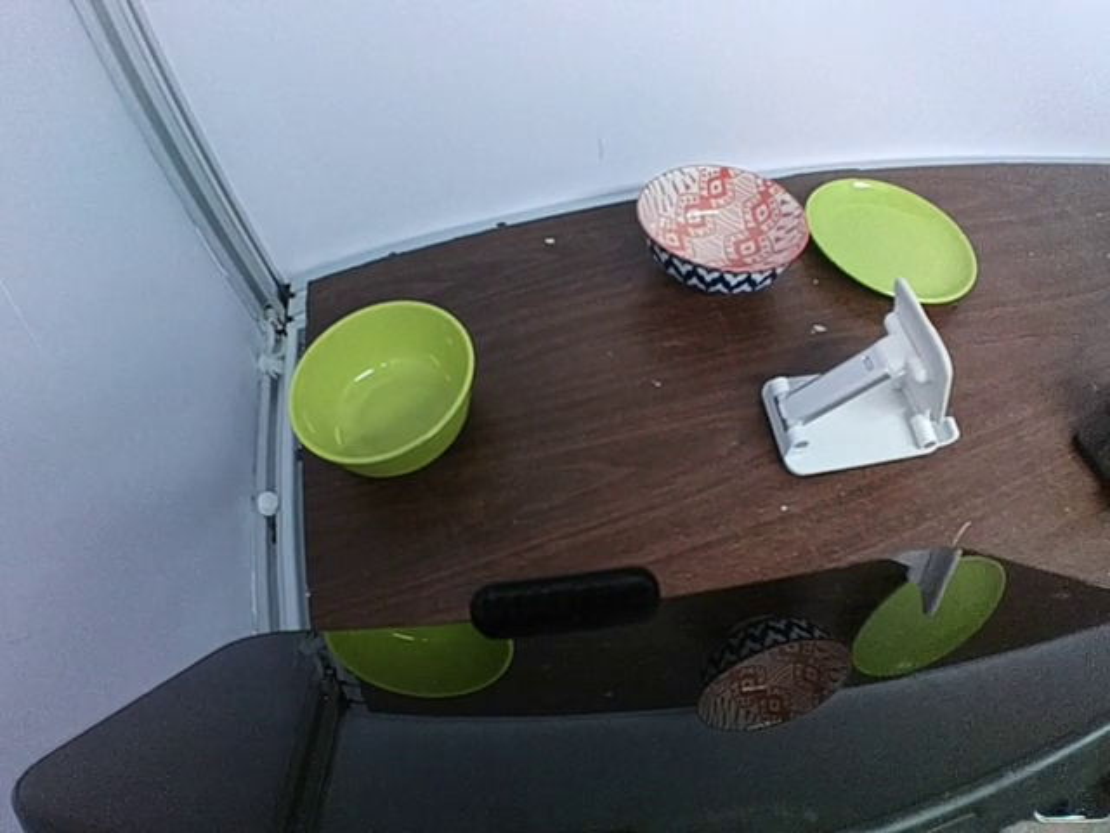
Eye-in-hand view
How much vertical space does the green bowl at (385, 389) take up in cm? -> Roughly 5.1 centimetres
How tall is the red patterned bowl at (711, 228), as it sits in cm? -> Roughly 5.7 centimetres
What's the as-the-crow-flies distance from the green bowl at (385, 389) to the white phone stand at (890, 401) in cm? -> Roughly 32.2 centimetres
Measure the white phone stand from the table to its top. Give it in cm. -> Roughly 9.1 centimetres
